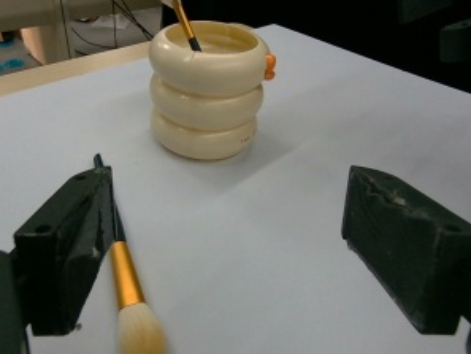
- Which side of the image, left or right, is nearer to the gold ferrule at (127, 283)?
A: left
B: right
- A
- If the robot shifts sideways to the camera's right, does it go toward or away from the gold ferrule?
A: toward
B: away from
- B
